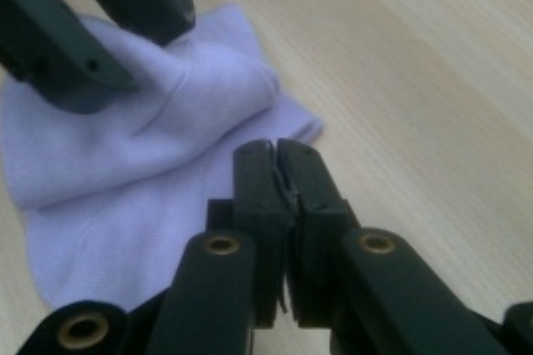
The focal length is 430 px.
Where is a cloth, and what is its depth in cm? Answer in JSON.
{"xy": [115, 172], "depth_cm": 13.0}
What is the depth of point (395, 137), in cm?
14.8
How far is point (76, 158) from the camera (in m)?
0.127
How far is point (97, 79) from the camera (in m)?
0.095
